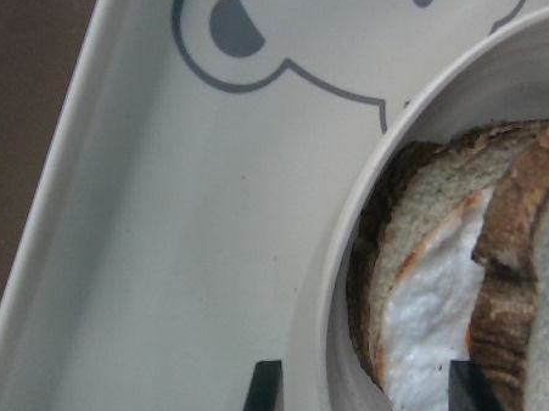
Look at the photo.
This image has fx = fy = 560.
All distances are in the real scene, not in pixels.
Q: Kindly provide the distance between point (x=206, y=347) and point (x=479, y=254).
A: 3.9 inches
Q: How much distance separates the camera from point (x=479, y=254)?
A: 7.5 inches
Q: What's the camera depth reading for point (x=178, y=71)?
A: 7.0 inches
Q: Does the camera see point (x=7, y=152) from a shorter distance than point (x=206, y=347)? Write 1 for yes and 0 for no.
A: 1
